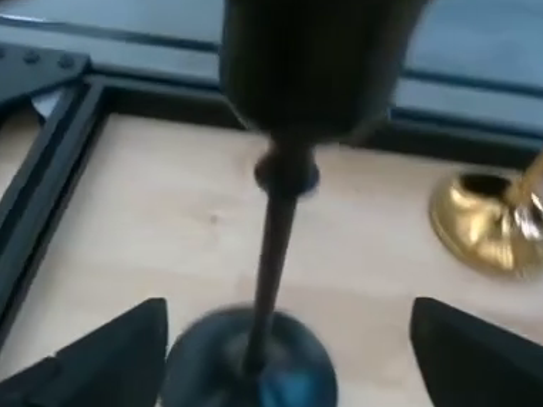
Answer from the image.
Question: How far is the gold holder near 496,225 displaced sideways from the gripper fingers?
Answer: right: 11.5 centimetres

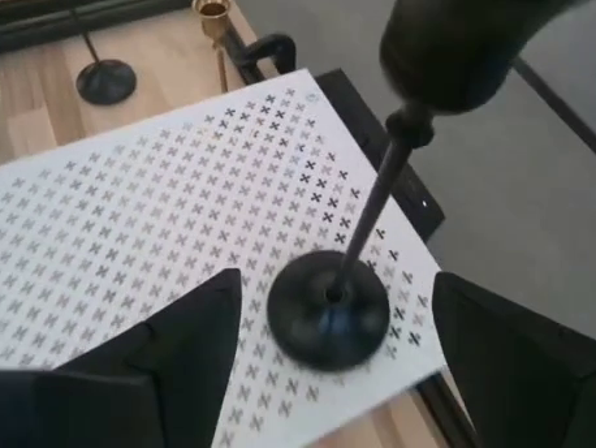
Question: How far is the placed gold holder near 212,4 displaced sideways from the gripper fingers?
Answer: left: 8.4 centimetres

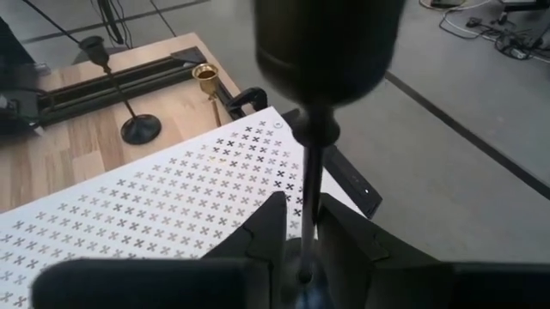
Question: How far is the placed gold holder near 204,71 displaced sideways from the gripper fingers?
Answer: left: 10.1 centimetres

